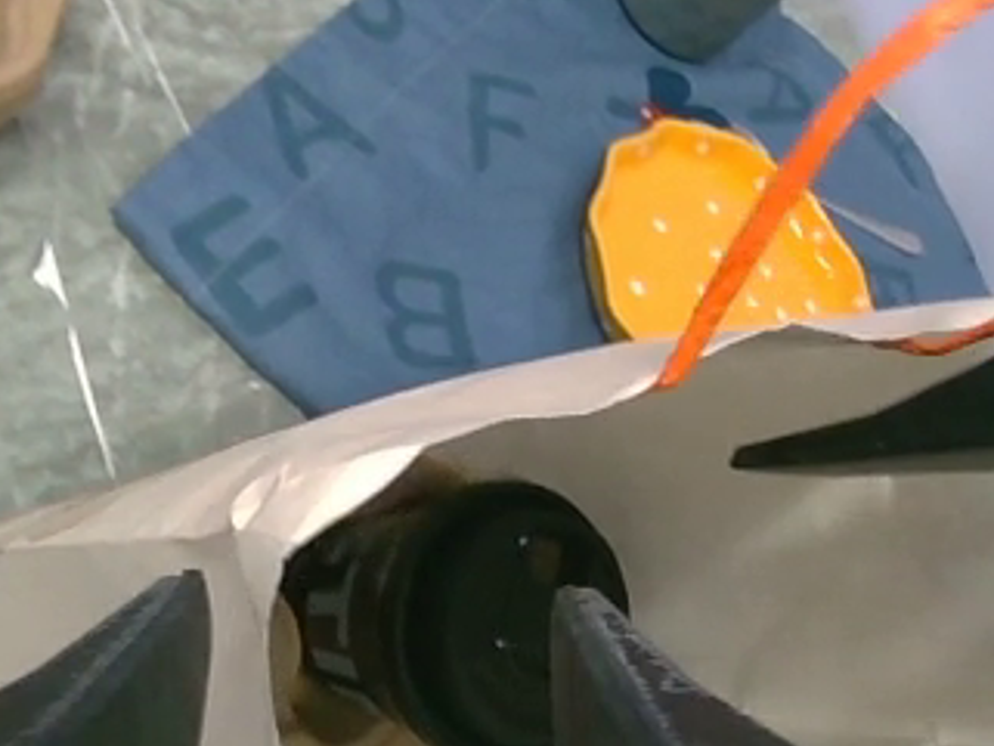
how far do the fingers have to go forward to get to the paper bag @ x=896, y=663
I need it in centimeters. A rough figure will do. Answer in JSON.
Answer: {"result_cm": 8}
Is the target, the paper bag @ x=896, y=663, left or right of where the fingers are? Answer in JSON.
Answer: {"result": "right"}
